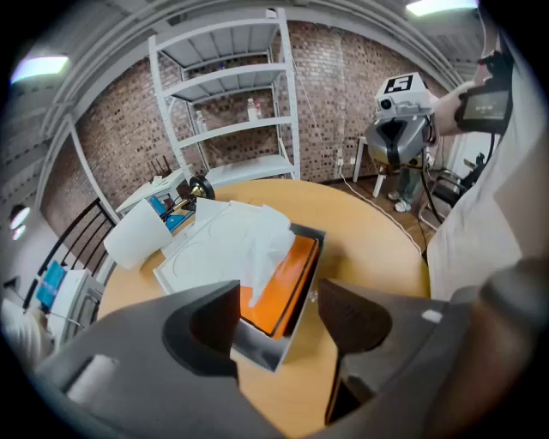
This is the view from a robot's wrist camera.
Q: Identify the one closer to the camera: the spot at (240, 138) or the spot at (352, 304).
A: The spot at (352, 304)
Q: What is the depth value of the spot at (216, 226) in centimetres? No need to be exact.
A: 28 cm
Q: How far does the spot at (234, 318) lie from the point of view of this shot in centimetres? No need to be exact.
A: 10 cm
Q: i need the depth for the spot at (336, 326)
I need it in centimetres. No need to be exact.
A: 8 cm
